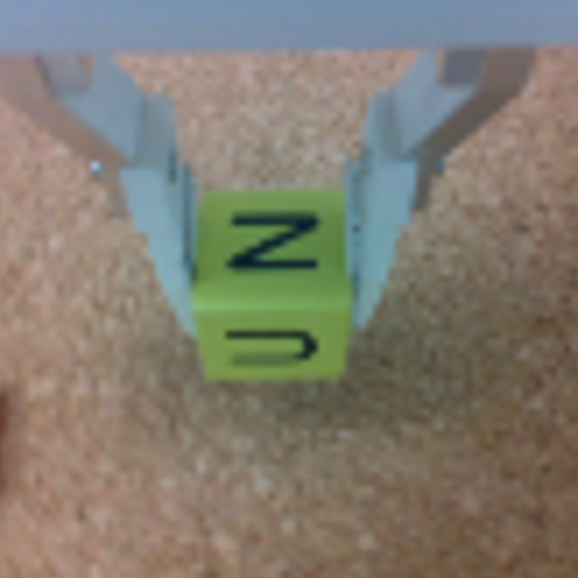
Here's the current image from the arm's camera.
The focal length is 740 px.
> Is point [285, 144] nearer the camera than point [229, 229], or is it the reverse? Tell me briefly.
Point [229, 229] is closer to the camera.
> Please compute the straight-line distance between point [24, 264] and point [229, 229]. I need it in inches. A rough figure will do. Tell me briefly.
Close to 4 in.
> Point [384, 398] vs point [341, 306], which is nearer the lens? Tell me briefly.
That's point [341, 306].
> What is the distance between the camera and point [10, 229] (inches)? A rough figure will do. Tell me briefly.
Estimated at 11 in.
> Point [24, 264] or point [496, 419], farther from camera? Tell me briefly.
Point [24, 264] is deeper.
